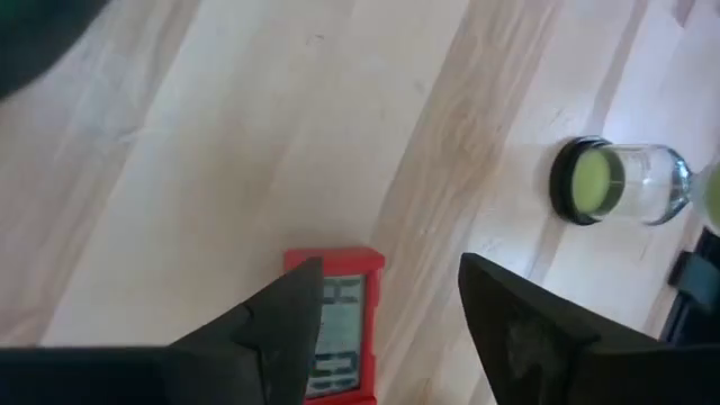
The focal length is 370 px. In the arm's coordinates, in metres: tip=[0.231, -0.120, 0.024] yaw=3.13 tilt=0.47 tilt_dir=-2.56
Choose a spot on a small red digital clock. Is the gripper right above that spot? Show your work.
Small red digital clock: at (341, 381)
Going straight down, the gripper lands at: (362, 251)
Offset right in the image ≈ -0.006 m
Offset up in the image ≈ -0.053 m
Image right, in the arm's axes = (cos(yaw), sin(yaw)) = (cos(3.13), sin(3.13)) = (-1.000, 0.012)
Image up, in the arm's axes = (-sin(yaw), cos(yaw)) = (-0.012, -1.000)
Move = offset right · image right + offset up · image up = -0.006 · (-1.000, 0.012) + (-0.053) · (-0.012, -1.000) = (0.007, 0.053) m
New position = tip + move = (0.231, -0.120) + (0.007, 0.053) = (0.238, -0.067) m
Distance to move = √(0.007² + 0.053²) = 0.053 m
Lined up (within 0.02 m)? 0.053 ≥ 0.02, so no
